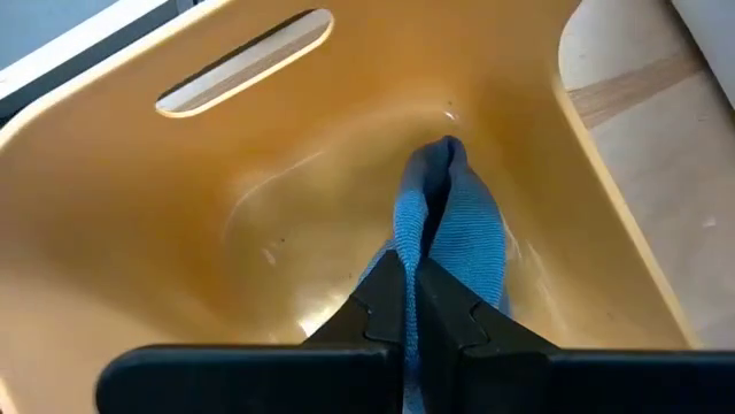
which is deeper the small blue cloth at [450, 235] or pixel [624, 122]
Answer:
pixel [624, 122]
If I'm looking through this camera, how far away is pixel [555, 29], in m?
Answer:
0.085 m
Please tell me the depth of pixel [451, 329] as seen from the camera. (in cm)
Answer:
6.3 cm
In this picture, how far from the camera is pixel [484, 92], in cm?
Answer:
12.8 cm
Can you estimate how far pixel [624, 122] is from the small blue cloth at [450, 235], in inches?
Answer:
3.8 in
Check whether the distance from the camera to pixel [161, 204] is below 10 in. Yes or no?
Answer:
yes
